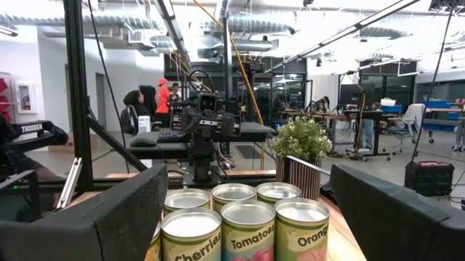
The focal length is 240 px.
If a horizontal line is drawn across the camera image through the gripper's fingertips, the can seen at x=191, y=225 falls below it.
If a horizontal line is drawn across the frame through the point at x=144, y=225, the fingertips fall above it.
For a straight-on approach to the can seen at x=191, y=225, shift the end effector 2.2 inches left and 5.4 inches down.
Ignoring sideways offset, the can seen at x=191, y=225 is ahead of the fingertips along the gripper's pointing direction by 4.6 inches.
